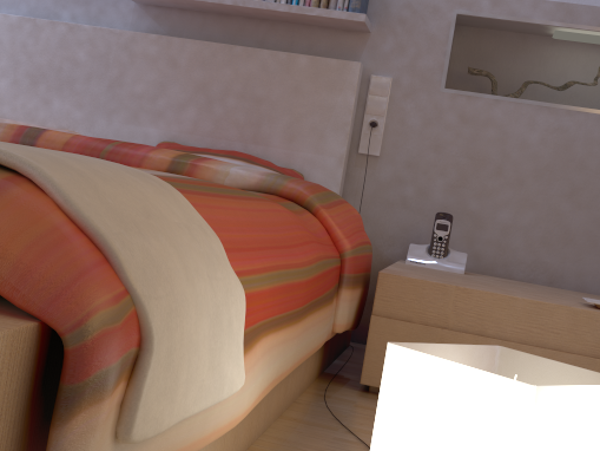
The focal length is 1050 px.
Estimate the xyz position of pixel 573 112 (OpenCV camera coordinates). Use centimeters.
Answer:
(95, -39, 369)

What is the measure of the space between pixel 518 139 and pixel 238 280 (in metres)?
2.44

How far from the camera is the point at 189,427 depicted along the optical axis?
4.16 feet

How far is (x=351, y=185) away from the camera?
12.5ft

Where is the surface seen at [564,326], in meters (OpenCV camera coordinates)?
(0.68, 0.26, 2.79)

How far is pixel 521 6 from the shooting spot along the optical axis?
372cm

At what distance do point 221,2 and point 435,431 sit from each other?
2591 mm

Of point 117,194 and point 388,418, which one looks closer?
point 117,194

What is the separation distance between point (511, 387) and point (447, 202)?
8.30 feet

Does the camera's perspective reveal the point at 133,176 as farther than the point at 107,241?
Yes

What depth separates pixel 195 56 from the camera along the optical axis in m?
3.81

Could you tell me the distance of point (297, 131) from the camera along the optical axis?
374cm

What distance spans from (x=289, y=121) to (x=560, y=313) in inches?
52.7

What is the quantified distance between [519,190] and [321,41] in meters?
0.89

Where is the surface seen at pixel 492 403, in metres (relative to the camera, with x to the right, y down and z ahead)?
(0.23, 0.21, 1.28)

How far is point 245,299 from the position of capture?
5.00 feet

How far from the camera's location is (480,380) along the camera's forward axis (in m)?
1.29

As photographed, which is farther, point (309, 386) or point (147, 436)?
point (309, 386)

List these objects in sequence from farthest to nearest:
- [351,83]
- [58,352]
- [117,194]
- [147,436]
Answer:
[351,83] → [117,194] → [147,436] → [58,352]

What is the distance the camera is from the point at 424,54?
149 inches

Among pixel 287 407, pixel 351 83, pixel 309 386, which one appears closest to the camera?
pixel 287 407

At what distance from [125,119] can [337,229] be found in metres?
1.41

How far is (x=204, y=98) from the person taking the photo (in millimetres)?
3800
